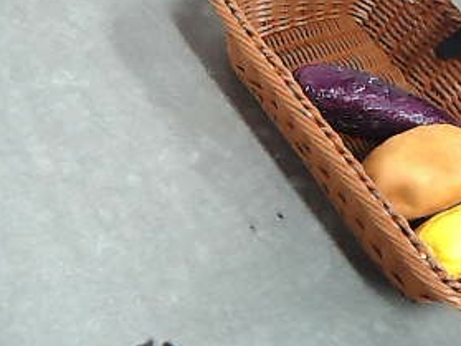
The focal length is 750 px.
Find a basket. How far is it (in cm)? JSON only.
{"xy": [349, 0], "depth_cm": 62.0}
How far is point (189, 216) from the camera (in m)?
0.474
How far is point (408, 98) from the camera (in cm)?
52.4
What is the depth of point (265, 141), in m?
0.527
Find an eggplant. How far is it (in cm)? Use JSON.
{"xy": [361, 103], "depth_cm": 51.5}
